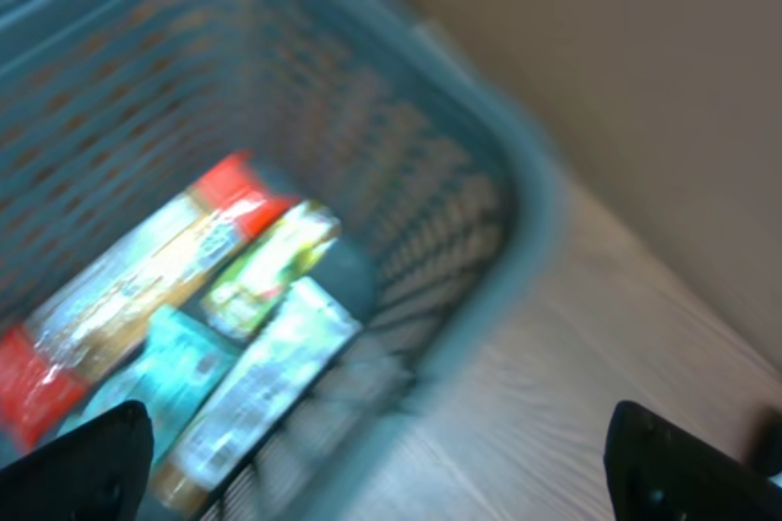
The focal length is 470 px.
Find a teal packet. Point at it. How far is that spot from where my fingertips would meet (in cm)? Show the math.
Where the fingertips would meet: at (366, 427), depth ≈ 9.5 cm
Teal packet: at (171, 378), depth ≈ 40.4 cm
Forward = object depth - fingertip depth = 40.4 - 9.5 = 30.9 cm
Right of the fingertips ≈ -17.2 cm
Down from the fingertips ≈ 6.7 cm
Straight-line distance = √(forward² + right² + down²) = √(30.9² + (-17.2)² + 6.7²) = 36.0 cm
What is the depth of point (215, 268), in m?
0.44
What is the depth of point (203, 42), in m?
0.35
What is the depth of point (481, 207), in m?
0.31
